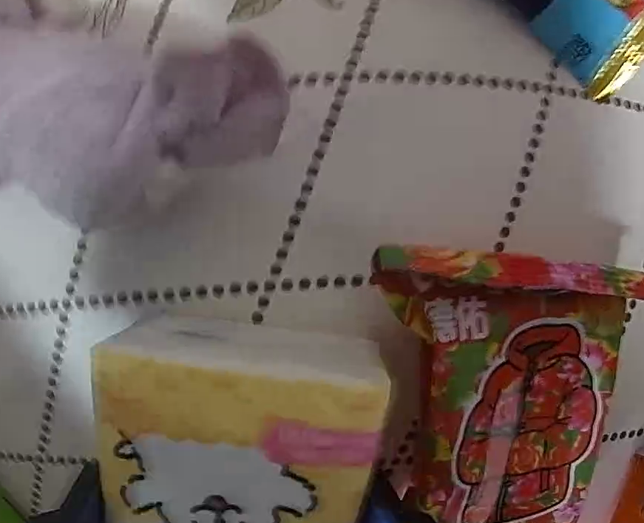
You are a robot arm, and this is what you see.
### Guess how far pixel (364, 430) is from the lens. I need it in centimeters.
8.3

### Is pixel (41, 221) set back farther from the camera than pixel (120, 430)?
Yes.

### Taking depth into account, what's the distance between pixel (367, 260) and pixel (406, 307) (centimeters)?
1.7

